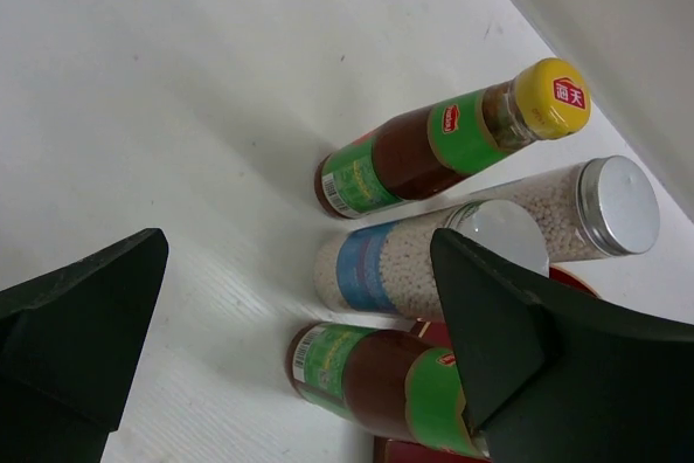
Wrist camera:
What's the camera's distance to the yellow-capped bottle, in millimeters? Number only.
232

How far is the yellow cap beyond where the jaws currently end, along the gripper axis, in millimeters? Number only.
61

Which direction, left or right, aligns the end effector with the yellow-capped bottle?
right

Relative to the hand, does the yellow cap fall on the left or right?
right

